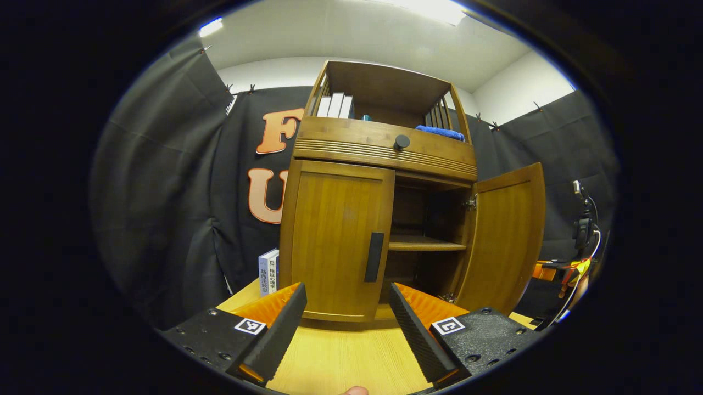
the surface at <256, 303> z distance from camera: 9 centimeters
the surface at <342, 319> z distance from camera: 40 centimeters
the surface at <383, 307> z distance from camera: 54 centimeters
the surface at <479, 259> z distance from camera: 36 centimeters
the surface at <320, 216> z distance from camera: 42 centimeters
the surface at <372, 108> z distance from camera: 84 centimeters
